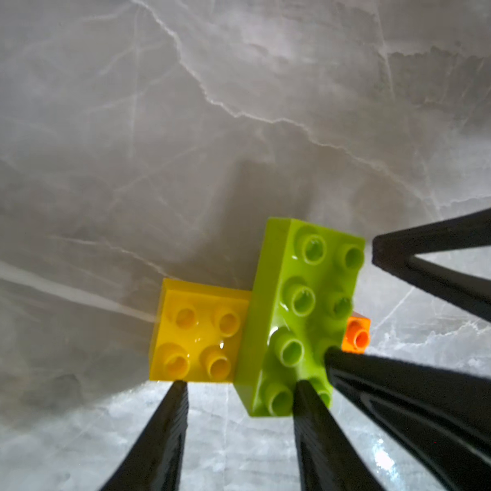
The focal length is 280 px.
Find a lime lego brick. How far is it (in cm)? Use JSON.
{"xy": [312, 260], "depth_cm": 9.0}
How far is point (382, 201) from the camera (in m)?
0.149
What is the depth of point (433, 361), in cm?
17.6
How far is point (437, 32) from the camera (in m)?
0.151
